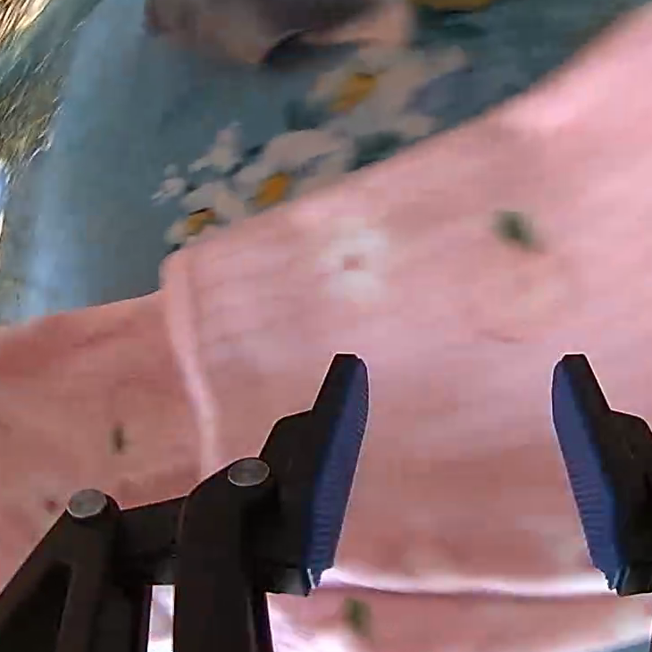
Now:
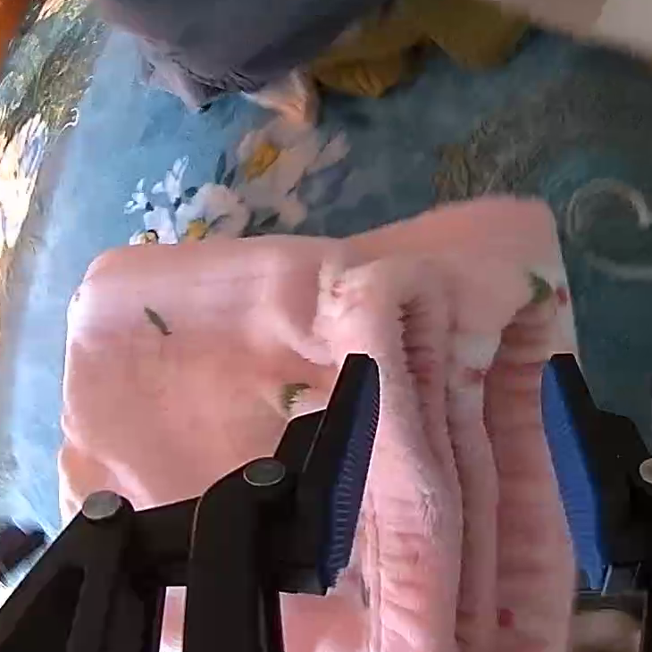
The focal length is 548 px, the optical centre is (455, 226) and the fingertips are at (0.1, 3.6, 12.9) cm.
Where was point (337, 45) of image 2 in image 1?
out of view
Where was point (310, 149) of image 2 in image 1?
[415, 67]
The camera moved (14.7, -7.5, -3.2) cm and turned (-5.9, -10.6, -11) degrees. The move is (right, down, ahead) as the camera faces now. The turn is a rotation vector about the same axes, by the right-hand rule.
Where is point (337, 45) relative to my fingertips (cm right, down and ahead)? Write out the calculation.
In image 1: out of view, so can't triangulate
Depth by eye: about 28.0 cm
Right of the camera: about -6.4 cm
Down from the camera: about -9.8 cm
From the fingertips = (right, down, depth) - fingertips = (-6.4, -9.8, 28.0) - (0.1, 3.6, 12.9) = (-6.5, -13.4, 15.1) cm
Between the fingers? no
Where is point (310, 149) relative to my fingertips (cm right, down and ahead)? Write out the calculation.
In image 1: (415, 67)
Lens distortion: small
Corrected for the turn = (415, 67) rotated by (5.9, 10.6, 11) degrees = (555, 7)
Disparity in x = 555 - 310 = 245 px
Pixels from centre = 555 - 455 = 100 px
Depth = (focal length * move right - pixels from centre * move ahead) / disparity = (548 * 14.7 - 100 * (-3.2)) / 245 = (8055.6 - (-320)) / 245 = 8375.6 / 245 = 34.2 cm
Right of the camera: about -9.4 cm
Down from the camera: about -5.0 cm
From the fingertips = (right, down, depth) - fingertips = (-9.4, -5.0, 34.2) - (0.1, 3.6, 12.9) = (-9.5, -8.6, 21.3) cm
Between the fingers? no
